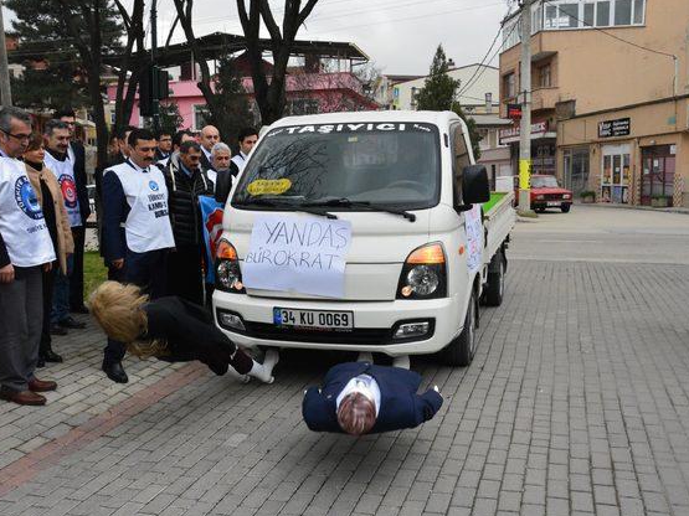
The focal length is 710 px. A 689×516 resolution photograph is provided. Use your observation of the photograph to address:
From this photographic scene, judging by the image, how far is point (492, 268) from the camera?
27.7 feet

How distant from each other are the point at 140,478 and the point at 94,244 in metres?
11.6

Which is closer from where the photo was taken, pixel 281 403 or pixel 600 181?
pixel 281 403

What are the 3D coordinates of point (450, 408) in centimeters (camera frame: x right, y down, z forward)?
(74, 106, 497)

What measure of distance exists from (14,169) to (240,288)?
5.86 feet

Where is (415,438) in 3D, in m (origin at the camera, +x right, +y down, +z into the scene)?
(0.44, 1.13, 4.41)

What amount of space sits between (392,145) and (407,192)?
536mm

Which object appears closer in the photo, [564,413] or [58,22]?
[564,413]

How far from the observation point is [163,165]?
278 inches

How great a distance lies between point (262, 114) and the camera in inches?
442

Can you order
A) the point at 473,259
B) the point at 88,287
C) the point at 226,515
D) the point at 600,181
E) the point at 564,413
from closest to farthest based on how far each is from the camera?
the point at 226,515
the point at 564,413
the point at 473,259
the point at 88,287
the point at 600,181

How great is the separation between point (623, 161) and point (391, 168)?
34305mm

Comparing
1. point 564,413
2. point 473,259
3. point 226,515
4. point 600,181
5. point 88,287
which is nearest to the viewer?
point 226,515

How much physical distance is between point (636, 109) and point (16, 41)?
38.9 meters

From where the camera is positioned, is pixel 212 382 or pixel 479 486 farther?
pixel 212 382

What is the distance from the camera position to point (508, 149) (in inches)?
2118

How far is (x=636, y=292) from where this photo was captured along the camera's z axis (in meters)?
9.73

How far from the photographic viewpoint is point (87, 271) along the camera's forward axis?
10.6m

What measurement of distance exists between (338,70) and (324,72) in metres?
2.74

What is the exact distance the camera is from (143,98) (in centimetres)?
1060

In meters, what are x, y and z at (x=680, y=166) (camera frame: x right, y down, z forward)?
(15.13, -4.10, 31.89)

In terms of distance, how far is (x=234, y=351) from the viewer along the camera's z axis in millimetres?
5045

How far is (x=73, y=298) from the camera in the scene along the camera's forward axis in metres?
7.90
